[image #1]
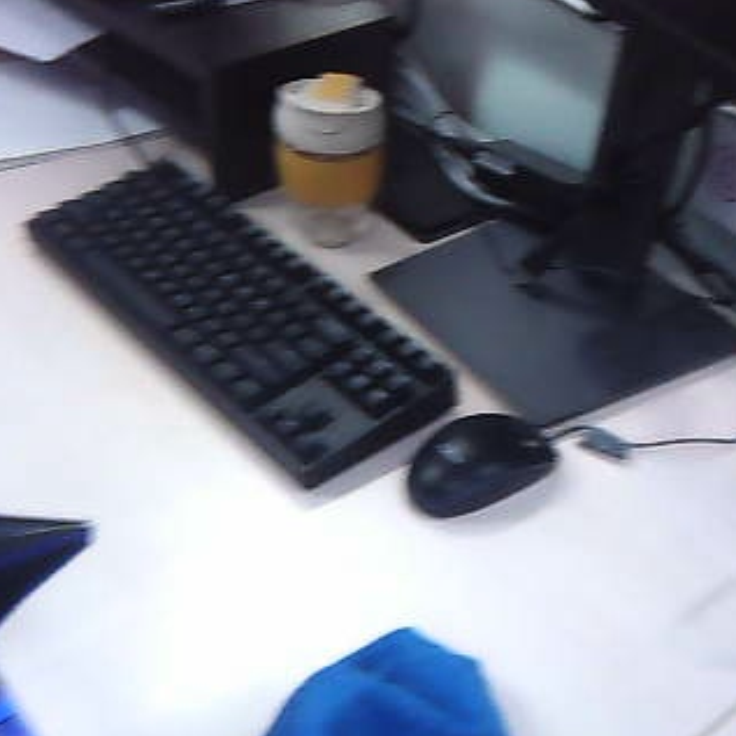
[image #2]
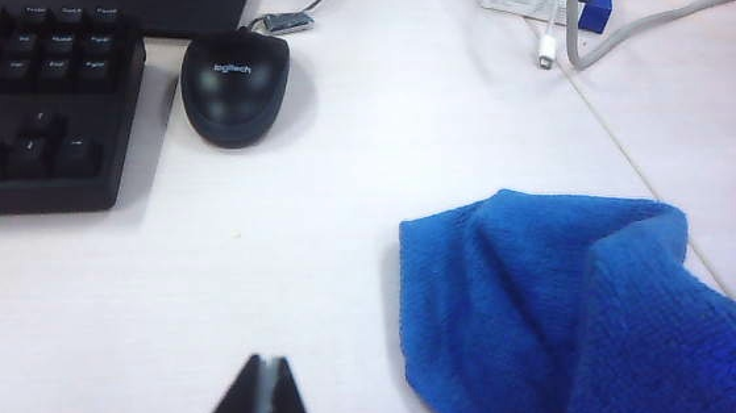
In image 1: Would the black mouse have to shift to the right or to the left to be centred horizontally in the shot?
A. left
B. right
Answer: A
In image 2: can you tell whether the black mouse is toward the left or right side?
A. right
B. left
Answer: B
